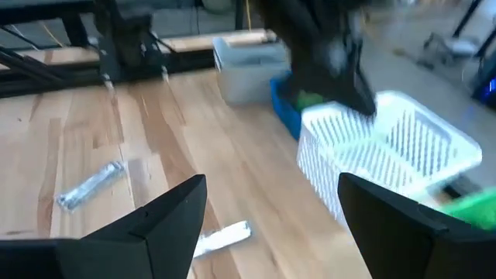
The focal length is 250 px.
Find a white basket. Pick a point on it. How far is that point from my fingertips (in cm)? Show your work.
Where the fingertips would meet: pixel (276, 182), depth: about 10.9 cm
White basket: pixel (401, 148), depth: about 40.3 cm
Ahead = object depth - fingertip depth = 40.3 - 10.9 = 29.4 cm
Right of the fingertips: about 23.1 cm
Down from the fingertips: about -0.4 cm
Total distance = sqrt(ahead^2 + right^2 + down^2) = sqrt(29.4^2 + 23.1^2 + (-0.4)^2) = 37.4 cm
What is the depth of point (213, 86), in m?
0.52
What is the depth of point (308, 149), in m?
0.33
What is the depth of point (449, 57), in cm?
291.0
